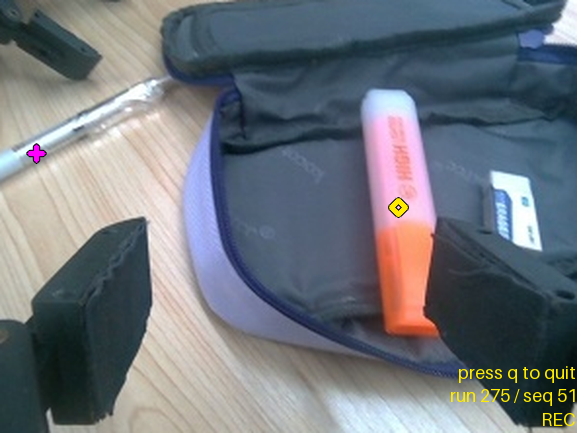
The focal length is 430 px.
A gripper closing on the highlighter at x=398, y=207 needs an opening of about 2.4 centimetres.
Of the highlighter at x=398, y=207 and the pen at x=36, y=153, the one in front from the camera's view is the highlighter.
